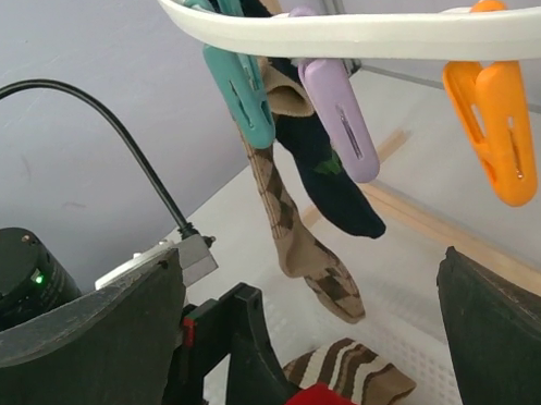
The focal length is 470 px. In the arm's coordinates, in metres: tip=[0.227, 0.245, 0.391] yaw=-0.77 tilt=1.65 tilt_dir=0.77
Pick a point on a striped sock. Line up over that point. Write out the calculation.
Striped sock: at (358, 371)
Spot straight below the gripper: below the image
Error right in the image ≈ -0.071 m
Error up in the image ≈ 0.111 m
Image right, in the arm's axes = (cos(yaw), sin(yaw)) = (cos(-0.77), sin(-0.77)) = (0.718, -0.696)
Image up, in the arm's axes = (-sin(yaw), cos(yaw)) = (0.696, 0.718)
Move = error right · image right + error up · image up = -0.071 · (0.718, -0.696) + 0.111 · (0.696, 0.718) = (0.026, 0.129) m
Target = tip + move = (0.227, 0.245) + (0.026, 0.129) = (0.253, 0.374) m
Length of the move = √(0.026² + 0.129²) = 0.132 m
Lined up already (within 0.02 m)? 0.132 ≥ 0.02, so no
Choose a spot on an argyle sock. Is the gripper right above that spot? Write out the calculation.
Argyle sock: at (303, 242)
Spot straight below the gripper: below the image
Error right in the image ≈ -0.057 m
Error up in the image ≈ 0.127 m
Image right, in the arm's axes = (cos(yaw), sin(yaw)) = (cos(-0.77), sin(-0.77)) = (0.718, -0.696)
Image up, in the arm's axes = (-sin(yaw), cos(yaw)) = (0.696, 0.718)
Move = error right · image right + error up · image up = -0.057 · (0.718, -0.696) + 0.127 · (0.696, 0.718) = (0.047, 0.131) m
Target = tip + move = (0.227, 0.245) + (0.047, 0.131) = (0.274, 0.376) m
Length of the move = √(0.047² + 0.131²) = 0.139 m
Lined up (within 0.02 m)? 0.139 ≥ 0.02, so no
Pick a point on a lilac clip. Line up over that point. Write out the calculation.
Lilac clip: at (341, 123)
Spot straight below the gripper: below the image
Error right in the image ≈ 0.012 m
Error up in the image ≈ 0.064 m
Image right, in the arm's axes = (cos(yaw), sin(yaw)) = (cos(-0.77), sin(-0.77)) = (0.718, -0.696)
Image up, in the arm's axes = (-sin(yaw), cos(yaw)) = (0.696, 0.718)
Move = error right · image right + error up · image up = 0.012 · (0.718, -0.696) + 0.064 · (0.696, 0.718) = (0.053, 0.038) m
Target = tip + move = (0.227, 0.245) + (0.053, 0.038) = (0.280, 0.283) m
Length of the move = √(0.053² + 0.038²) = 0.065 m
Lined up already (within 0.02 m)? 0.065 ≥ 0.02, so no
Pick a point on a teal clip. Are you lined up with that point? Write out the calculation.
Teal clip: at (236, 95)
Spot straight below the gripper: below the image
Error right in the image ≈ -0.036 m
Error up in the image ≈ 0.100 m
Image right, in the arm's axes = (cos(yaw), sin(yaw)) = (cos(-0.77), sin(-0.77)) = (0.718, -0.696)
Image up, in the arm's axes = (-sin(yaw), cos(yaw)) = (0.696, 0.718)
Move = error right · image right + error up · image up = -0.036 · (0.718, -0.696) + 0.100 · (0.696, 0.718) = (0.044, 0.097) m
Target = tip + move = (0.227, 0.245) + (0.044, 0.097) = (0.271, 0.342) m
Length of the move = √(0.044² + 0.097²) = 0.107 m
Lined up (within 0.02 m)? 0.107 ≥ 0.02, so no
